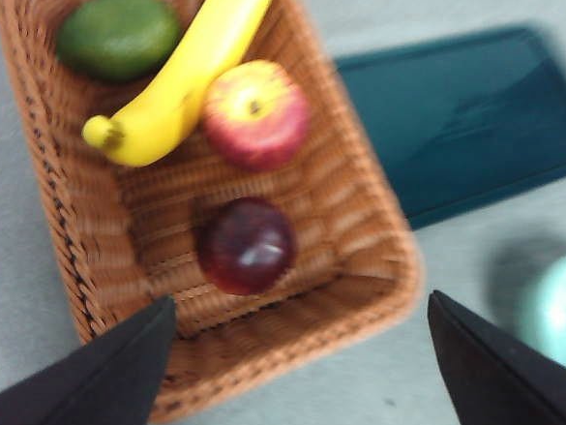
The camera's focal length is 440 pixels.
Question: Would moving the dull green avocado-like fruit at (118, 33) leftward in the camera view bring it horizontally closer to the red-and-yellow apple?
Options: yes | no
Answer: no

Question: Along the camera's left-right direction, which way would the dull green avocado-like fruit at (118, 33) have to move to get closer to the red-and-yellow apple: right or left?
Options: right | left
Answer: right

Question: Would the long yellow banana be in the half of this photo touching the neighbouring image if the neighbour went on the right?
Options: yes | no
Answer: no

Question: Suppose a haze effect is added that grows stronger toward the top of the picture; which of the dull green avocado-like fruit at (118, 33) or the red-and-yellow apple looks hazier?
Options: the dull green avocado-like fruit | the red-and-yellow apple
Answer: the dull green avocado-like fruit

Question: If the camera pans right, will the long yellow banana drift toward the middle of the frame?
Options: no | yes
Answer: no

